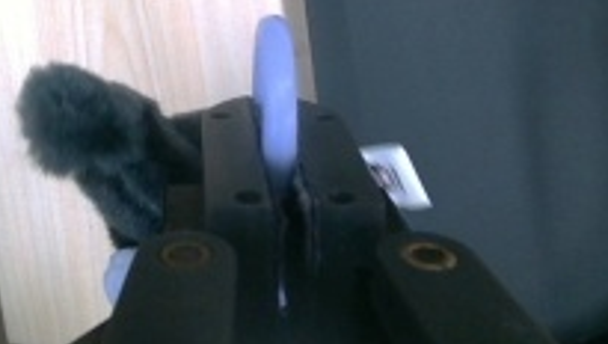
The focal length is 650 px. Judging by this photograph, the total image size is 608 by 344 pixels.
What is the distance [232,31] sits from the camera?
268 millimetres

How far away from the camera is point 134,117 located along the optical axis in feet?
0.363

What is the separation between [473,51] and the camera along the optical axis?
0.899 feet

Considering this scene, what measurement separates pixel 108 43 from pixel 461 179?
0.161 m

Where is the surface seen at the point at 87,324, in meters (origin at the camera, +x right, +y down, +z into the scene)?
(-0.099, 0.070, 0.290)

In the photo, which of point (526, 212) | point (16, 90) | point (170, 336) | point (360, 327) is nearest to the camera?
point (170, 336)

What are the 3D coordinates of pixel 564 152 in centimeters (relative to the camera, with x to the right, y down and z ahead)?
(10.6, -0.9, 28.3)

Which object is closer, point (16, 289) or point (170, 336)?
point (170, 336)

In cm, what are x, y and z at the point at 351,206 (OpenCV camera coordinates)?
(0.5, 0.4, 8.0)

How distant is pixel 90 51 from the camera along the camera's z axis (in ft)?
0.874

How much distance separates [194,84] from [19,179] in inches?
3.55

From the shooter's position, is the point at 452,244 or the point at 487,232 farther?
the point at 487,232

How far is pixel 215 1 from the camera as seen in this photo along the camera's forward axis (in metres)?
0.266

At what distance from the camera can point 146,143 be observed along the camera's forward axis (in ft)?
0.367

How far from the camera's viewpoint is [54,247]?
0.927 ft

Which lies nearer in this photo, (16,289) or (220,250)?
(220,250)

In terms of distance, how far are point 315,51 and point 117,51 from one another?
8.5cm

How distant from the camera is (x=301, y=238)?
85 millimetres

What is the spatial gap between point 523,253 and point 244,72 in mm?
140

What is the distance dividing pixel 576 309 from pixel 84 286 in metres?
0.212

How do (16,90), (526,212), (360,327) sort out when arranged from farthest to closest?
(526,212) > (16,90) > (360,327)

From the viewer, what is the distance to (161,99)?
272mm

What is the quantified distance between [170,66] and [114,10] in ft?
0.113
